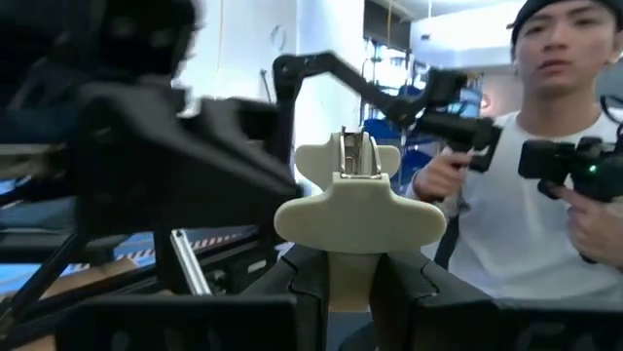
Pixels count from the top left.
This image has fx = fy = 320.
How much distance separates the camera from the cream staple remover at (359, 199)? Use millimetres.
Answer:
The cream staple remover at (359, 199) sits about 72 millimetres away.
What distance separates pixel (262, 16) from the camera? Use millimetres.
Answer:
About 3348 millimetres from the camera.
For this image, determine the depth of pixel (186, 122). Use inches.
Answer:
It's about 5.8 inches away.
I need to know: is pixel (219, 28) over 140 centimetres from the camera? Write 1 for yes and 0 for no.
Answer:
1
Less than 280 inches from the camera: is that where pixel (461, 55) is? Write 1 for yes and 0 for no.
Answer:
1
